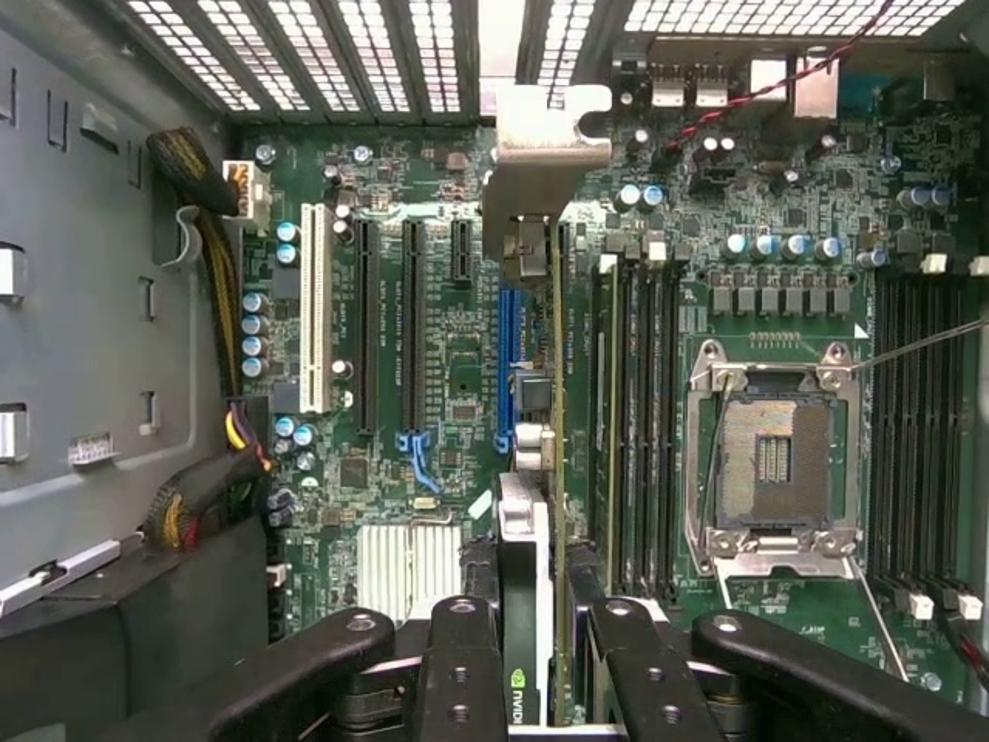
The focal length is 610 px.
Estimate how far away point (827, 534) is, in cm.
26.1
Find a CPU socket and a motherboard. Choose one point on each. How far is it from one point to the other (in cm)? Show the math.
CPU socket: pixel (774, 428), depth ≈ 26.2 cm
Motherboard: pixel (736, 274), depth ≈ 26.1 cm
Gap in the image plane ≈ 6.9 cm
Depth gap = 26.2 − 26.1 = 0.1 cm
Total distance = √(gap in the image plane² + depth gap²) = √(6.9² + 0.1²) = 6.9 cm
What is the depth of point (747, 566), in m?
0.254
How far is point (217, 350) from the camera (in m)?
0.253
